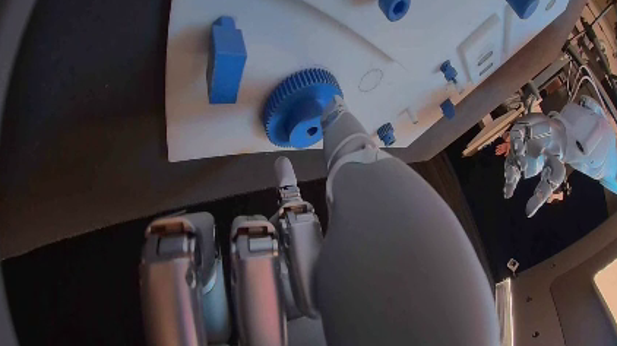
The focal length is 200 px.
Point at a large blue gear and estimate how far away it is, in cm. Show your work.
Pixel: (293, 110)
Edge pixels: (281, 145), (318, 69)
Apparent size = √((318 − 281)² + (145 − 69)²) = 85 px
True size ≈ 5.3 cm
Depth = focal length × true size / apparent size = 200 × 5.3 / 85 = 12.5 cm
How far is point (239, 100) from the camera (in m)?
0.111
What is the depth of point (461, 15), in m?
0.116
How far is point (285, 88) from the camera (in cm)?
11.4
